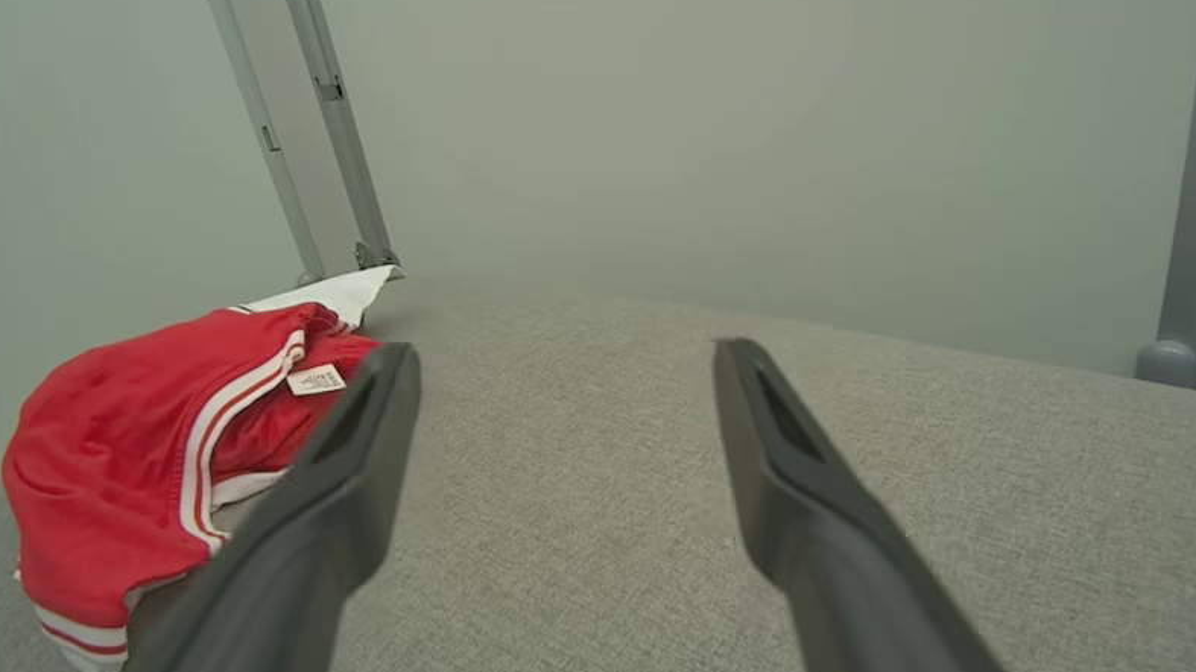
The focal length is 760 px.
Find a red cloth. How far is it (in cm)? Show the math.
Position in the image: (166, 414)
Opposite edges: (26, 592), (255, 314)
Span in the image = √((255 - 26)² + (592 - 314)²) = 360 px
Actual span ≈ 15.7 cm
Distance from the camera = focal length × actual span / span in the image = 760 × 15.7 / 360 = 33.1 cm
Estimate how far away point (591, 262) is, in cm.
79.5
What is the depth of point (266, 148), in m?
0.853
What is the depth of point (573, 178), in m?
0.763
